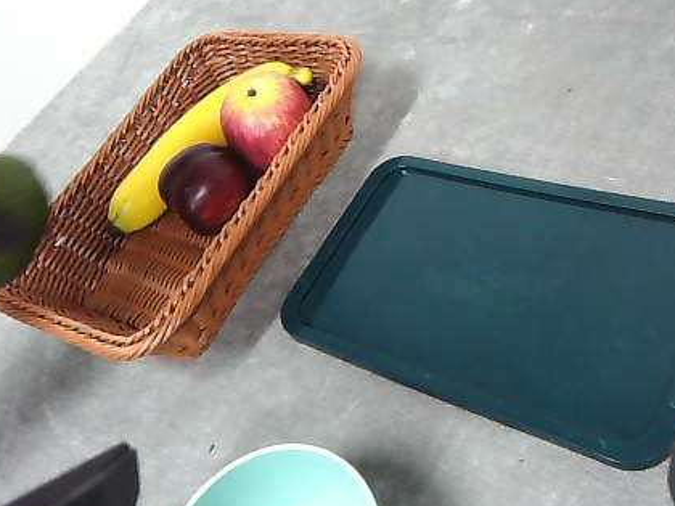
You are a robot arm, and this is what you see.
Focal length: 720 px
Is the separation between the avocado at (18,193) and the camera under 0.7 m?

yes

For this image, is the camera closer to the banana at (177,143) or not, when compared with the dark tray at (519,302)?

no

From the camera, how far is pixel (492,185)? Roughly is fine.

About 49 cm.

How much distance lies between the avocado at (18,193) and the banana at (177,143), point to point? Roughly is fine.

The distance is about 19 cm.

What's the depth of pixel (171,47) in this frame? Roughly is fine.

Pixel (171,47) sits about 81 cm away.

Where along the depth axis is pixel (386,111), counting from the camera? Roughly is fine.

Around 59 cm.

